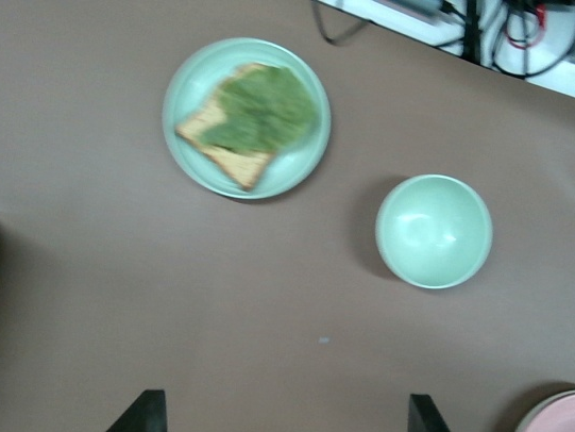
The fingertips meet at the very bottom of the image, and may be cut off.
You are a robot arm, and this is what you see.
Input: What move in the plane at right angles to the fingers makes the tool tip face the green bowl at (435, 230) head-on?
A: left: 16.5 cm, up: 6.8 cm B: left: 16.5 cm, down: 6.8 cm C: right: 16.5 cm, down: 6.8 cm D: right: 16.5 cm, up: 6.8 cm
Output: D
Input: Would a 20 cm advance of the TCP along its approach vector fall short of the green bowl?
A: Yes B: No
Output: A
